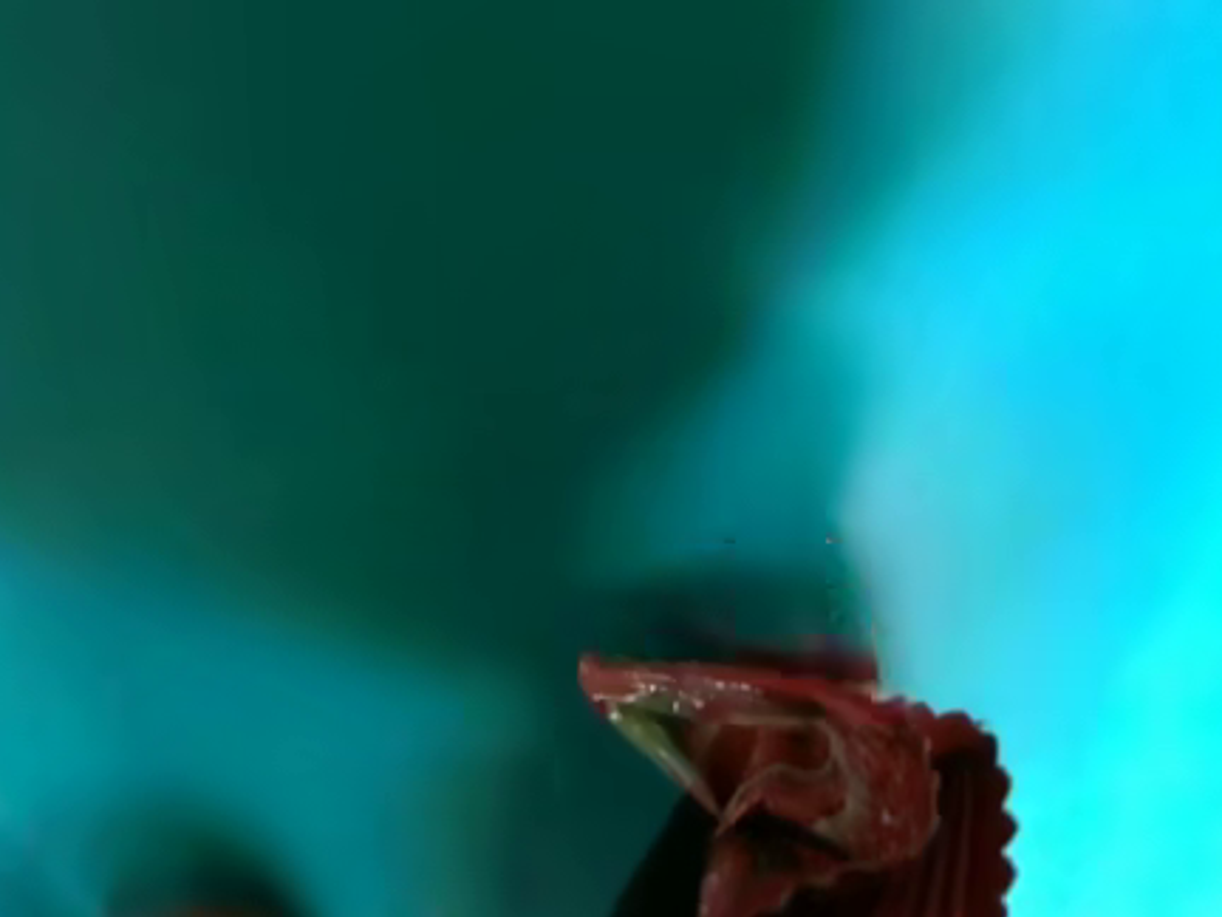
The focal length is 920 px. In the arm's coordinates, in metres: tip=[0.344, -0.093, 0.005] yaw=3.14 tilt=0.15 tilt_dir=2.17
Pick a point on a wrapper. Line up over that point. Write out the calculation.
Wrapper: pixel (821, 808)
Going straight down, the gripper lands at: (721, 754)
Gap right in the image ≈ 0.008 m
Gap up in the image ≈ 0.014 m (measured parallel to the ground, though from here the point appears below the landing spot)
Image right, in the arm's axes = (cos(yaw), sin(yaw)) = (cos(3.14), sin(3.14)) = (-1.000, 0.002)
Image up, in the arm's axes = (-sin(yaw), cos(yaw)) = (-0.002, -1.000)
Move = gap right * image right + gap up * image up = 0.008 * (-1.000, 0.002) + 0.014 * (-0.002, -1.000) = (-0.008, -0.014) m
Goal = tip + move = (0.344, -0.093) + (-0.008, -0.014) = (0.336, -0.107) m
Distance to move = sqrt((-0.008)^2 + (-0.014)^2) = 0.016 m
Already lined up (within 0.02 m)? 0.016 < 0.02, so yes
